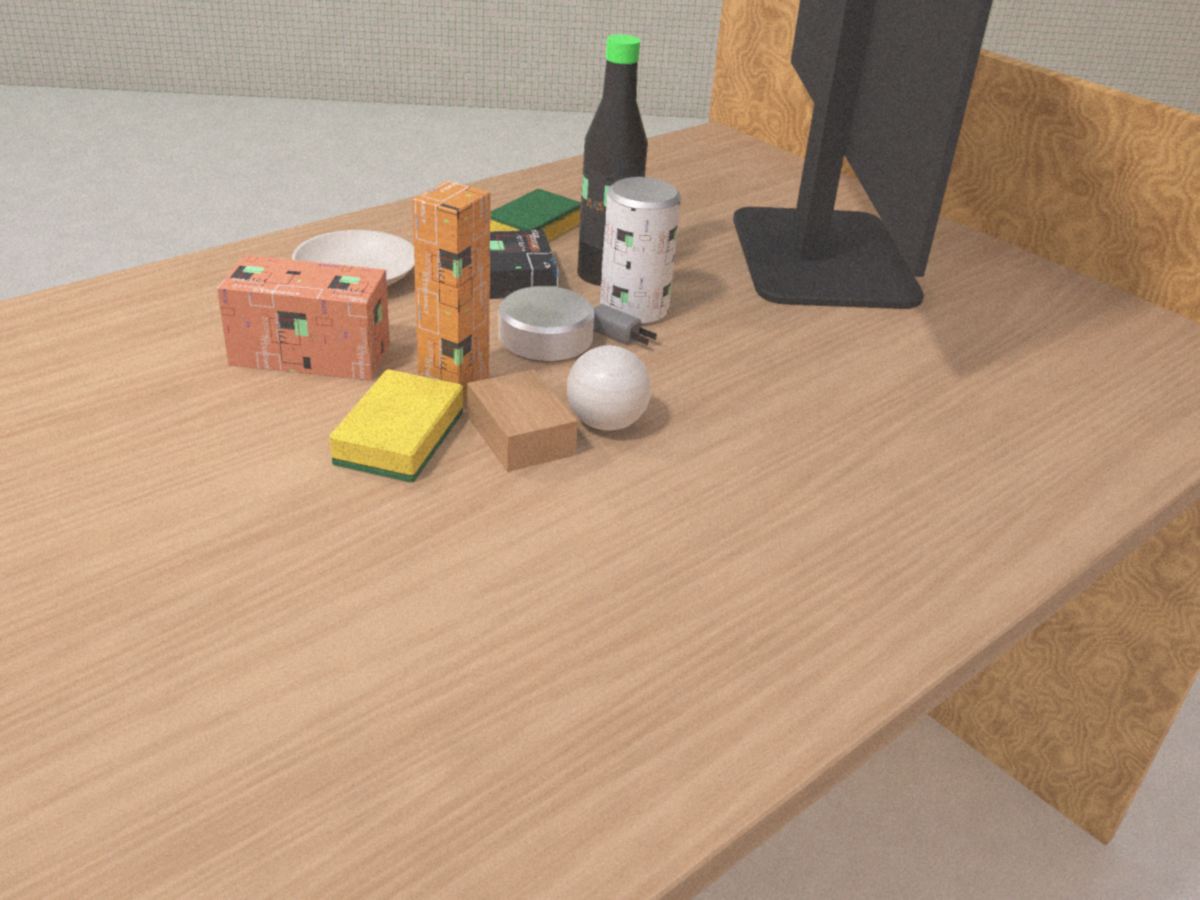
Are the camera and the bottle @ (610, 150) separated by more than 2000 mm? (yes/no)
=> no
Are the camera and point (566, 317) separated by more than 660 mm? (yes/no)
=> yes
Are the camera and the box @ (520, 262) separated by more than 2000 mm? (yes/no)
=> no
